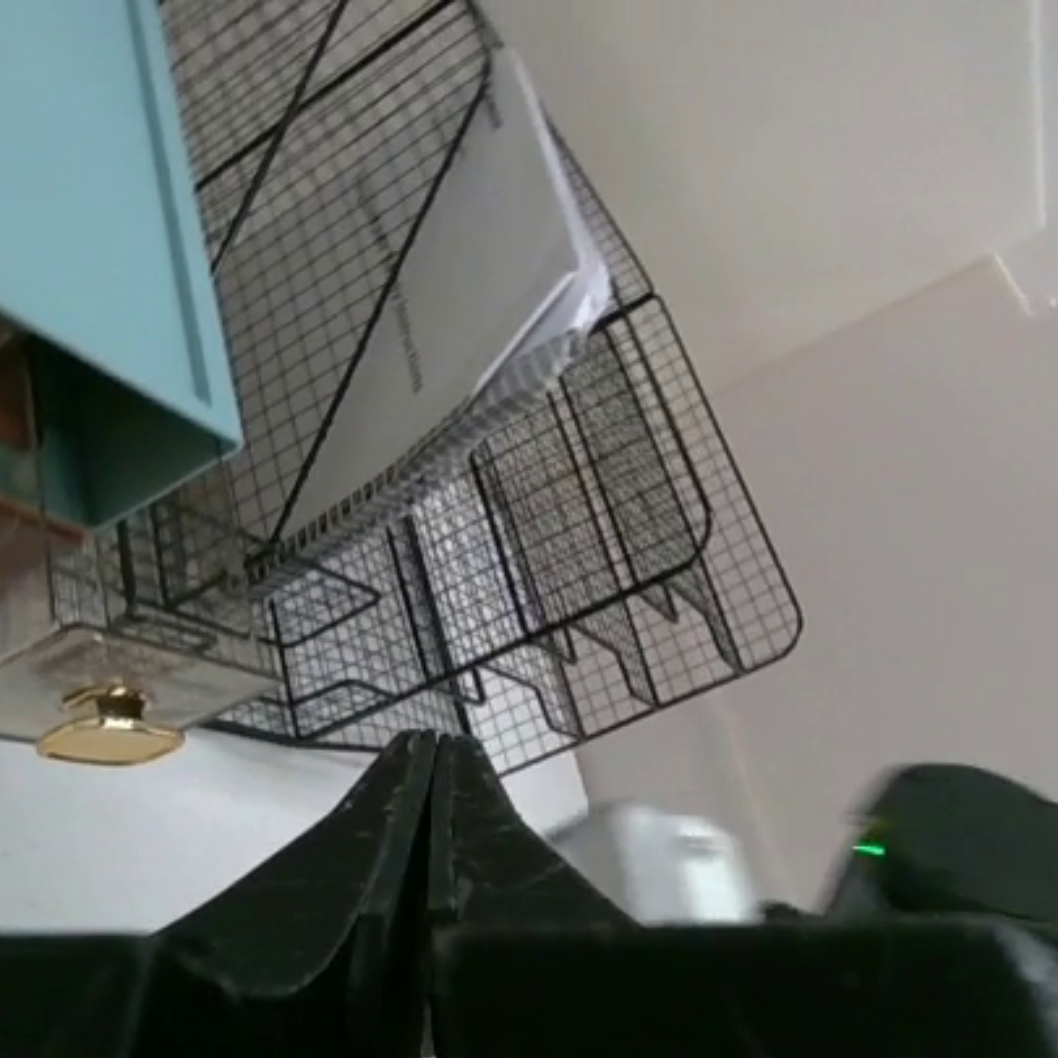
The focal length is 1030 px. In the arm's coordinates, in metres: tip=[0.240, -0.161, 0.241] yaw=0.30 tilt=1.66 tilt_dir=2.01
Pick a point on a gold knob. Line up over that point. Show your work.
Gold knob: at (111, 732)
Where the gripper would land: left of the image
Offset right in the image ≈ 0.024 m
Offset up in the image ≈ 0.086 m
Image right, in the arm's axes = (cos(yaw), sin(yaw)) = (cos(0.30), sin(0.30)) = (0.955, 0.296)
Image up, in the arm's axes = (-sin(yaw), cos(yaw)) = (-0.296, 0.955)
Move = offset right × image right + offset up × image up = 0.024 × (0.955, 0.296) + 0.086 × (-0.296, 0.955) = (-0.003, 0.089) m
Goal = tip + move = (0.240, -0.161) + (-0.003, 0.089) = (0.237, -0.072) m
Distance to move = √((-0.003)² + 0.089²) = 0.089 m
Lined up before the move (within 0.02 m)? 0.089 ≥ 0.02, so no
